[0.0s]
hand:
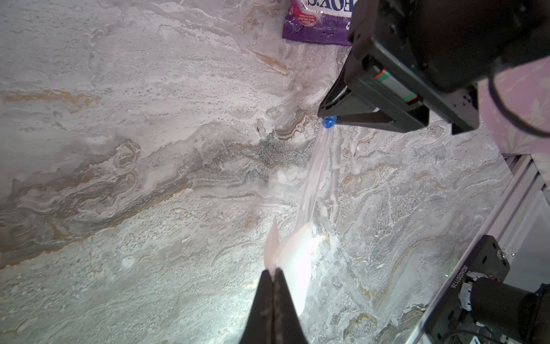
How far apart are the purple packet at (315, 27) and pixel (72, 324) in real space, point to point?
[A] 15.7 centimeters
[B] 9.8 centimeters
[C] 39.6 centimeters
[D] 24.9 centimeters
[C]
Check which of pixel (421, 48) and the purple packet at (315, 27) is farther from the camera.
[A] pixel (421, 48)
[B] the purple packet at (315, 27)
[B]
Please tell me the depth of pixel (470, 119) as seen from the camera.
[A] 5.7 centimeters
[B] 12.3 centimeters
[B]
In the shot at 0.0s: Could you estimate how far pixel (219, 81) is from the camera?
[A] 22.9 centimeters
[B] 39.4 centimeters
[A]
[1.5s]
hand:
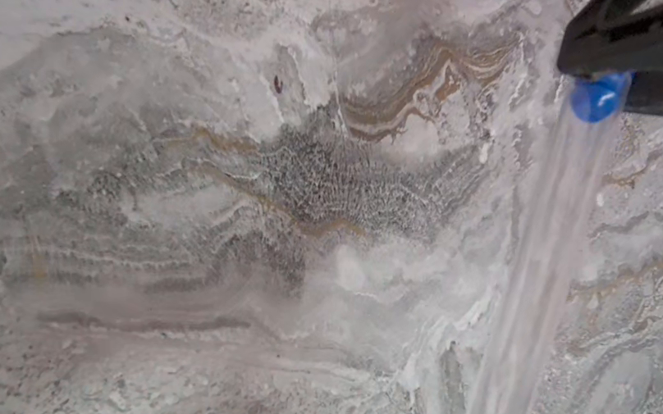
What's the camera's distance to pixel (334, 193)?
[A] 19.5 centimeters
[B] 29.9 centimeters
[A]
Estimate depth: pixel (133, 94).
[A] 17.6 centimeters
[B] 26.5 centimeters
[A]
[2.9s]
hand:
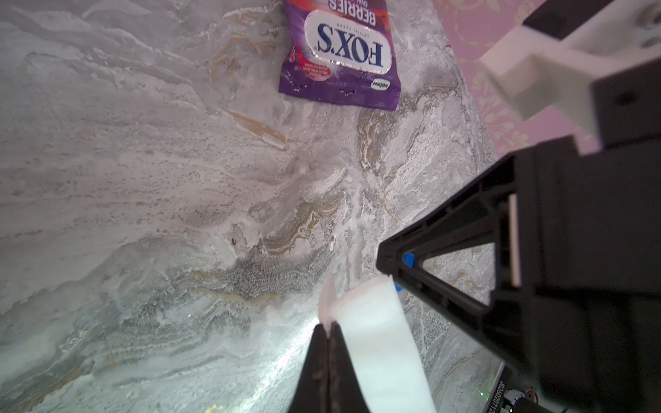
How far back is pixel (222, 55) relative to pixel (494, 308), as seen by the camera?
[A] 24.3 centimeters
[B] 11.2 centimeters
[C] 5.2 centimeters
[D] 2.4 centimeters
[B]
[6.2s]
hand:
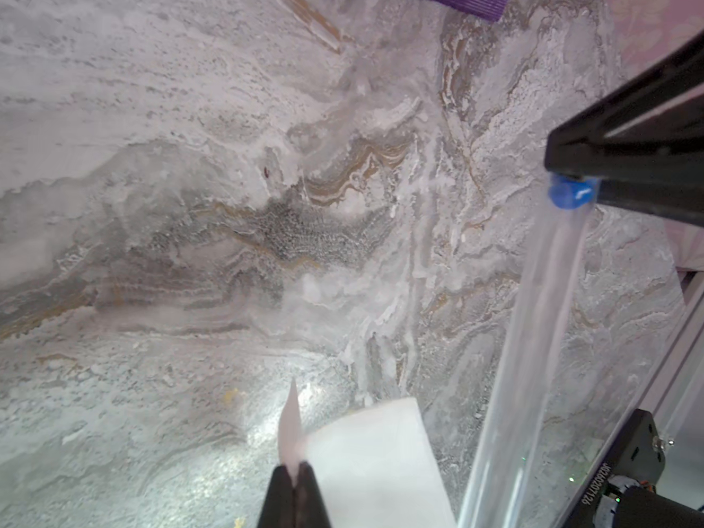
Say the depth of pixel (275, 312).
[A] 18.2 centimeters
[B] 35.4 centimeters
[A]
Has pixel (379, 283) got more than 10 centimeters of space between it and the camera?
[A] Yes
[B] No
[A]
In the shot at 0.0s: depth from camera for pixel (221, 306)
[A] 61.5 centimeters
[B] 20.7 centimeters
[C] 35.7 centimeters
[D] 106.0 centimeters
[B]
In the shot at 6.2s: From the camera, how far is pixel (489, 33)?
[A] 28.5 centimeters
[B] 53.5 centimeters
[A]
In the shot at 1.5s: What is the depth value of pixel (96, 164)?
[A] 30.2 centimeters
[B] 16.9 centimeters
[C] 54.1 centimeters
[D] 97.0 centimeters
[B]
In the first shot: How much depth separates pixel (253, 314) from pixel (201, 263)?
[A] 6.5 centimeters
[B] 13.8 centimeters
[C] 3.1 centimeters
[B]
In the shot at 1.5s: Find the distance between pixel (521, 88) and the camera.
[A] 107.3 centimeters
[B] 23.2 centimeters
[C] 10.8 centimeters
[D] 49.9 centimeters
[B]
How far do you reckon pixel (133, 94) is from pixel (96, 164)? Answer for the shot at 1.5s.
2.3 centimeters
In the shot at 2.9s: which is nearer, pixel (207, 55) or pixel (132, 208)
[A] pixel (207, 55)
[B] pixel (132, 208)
[B]
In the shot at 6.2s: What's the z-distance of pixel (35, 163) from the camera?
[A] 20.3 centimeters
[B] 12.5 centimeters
[B]
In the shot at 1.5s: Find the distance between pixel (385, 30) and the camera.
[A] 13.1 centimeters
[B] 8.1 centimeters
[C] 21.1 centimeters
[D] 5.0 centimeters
[C]
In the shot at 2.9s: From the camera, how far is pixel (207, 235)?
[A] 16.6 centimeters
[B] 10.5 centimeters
[A]
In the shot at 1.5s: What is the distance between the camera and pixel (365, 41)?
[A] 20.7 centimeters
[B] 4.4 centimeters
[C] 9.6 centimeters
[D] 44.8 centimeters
[A]
